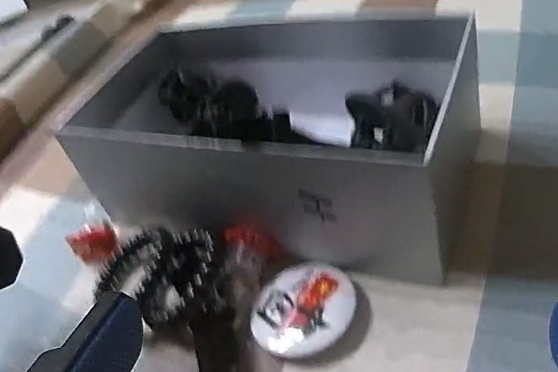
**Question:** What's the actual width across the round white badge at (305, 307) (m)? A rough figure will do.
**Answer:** Maybe 0.04 m.

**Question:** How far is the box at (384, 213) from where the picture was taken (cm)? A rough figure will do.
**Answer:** 16 cm or so.

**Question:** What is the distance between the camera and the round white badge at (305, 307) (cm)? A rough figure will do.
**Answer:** The round white badge at (305, 307) sits about 18 cm away.

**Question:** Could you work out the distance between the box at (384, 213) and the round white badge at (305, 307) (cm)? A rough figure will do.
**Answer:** Best guess: 5 cm.

